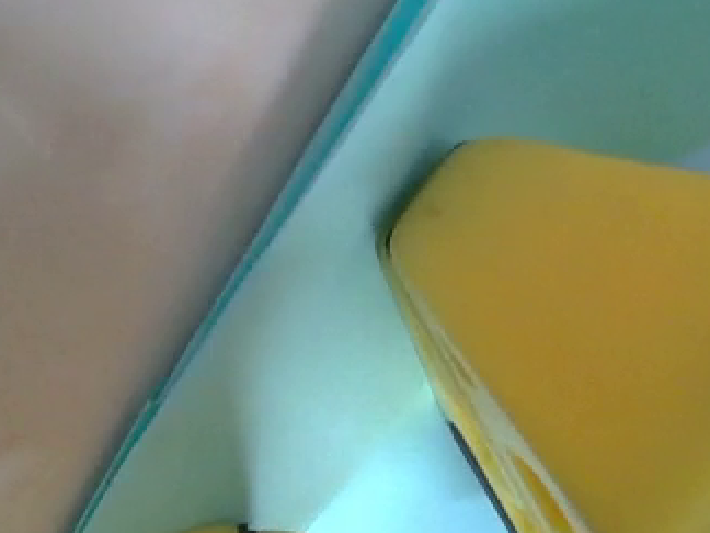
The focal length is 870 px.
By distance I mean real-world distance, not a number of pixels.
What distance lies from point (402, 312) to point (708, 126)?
6.1 cm

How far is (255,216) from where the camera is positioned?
0.250 ft

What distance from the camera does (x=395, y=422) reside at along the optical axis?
4.16 inches

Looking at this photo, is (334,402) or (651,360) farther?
(334,402)

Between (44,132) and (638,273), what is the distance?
0.046 metres

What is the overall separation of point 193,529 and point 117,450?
16 mm

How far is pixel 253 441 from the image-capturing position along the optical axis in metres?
0.088

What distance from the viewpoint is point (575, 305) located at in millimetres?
71

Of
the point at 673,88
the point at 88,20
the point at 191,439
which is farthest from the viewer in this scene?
the point at 673,88

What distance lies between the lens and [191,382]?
0.078m

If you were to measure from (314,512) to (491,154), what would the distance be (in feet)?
0.154

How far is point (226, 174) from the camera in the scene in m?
0.072

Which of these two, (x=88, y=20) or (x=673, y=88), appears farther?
(x=673, y=88)

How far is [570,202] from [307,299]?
0.086 feet

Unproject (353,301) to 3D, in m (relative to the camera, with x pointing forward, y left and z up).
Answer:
(0.090, 0.000, -0.004)

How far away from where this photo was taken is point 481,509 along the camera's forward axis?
5.26 inches

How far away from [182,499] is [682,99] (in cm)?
8.4

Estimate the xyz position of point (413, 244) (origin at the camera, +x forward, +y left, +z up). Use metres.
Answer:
(0.082, -0.005, 0.002)

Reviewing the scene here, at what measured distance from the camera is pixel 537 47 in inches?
3.76

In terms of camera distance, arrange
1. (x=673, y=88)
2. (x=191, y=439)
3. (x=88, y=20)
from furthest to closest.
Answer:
(x=673, y=88)
(x=191, y=439)
(x=88, y=20)

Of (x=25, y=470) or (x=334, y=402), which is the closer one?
(x=25, y=470)

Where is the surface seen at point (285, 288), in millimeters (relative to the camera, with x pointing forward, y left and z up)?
(82, 7, -2)

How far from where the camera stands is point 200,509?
87 mm
